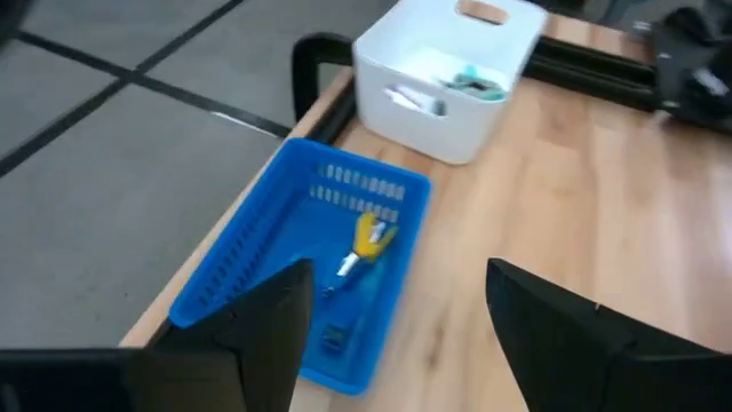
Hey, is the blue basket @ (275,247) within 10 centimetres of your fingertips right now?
no

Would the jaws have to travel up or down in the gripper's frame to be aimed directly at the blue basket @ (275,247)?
down

